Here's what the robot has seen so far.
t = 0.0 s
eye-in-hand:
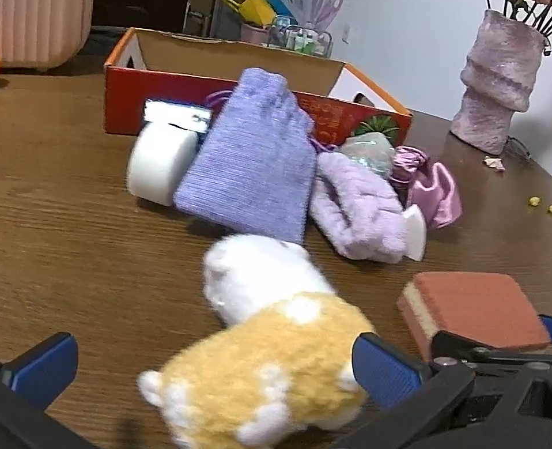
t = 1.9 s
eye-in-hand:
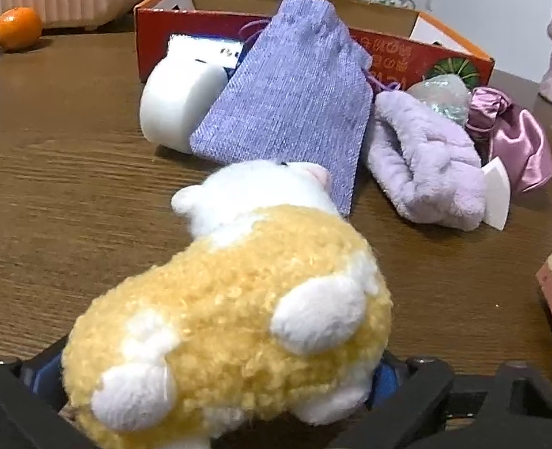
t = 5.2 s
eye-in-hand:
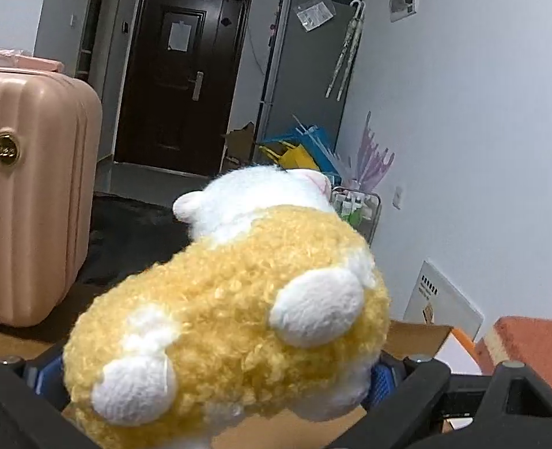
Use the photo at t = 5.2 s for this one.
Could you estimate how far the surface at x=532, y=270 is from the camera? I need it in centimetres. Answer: 92.4
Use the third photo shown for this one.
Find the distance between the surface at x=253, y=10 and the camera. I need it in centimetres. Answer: 420.4
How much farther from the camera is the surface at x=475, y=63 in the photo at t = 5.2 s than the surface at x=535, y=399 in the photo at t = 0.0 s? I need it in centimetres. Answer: 122.0
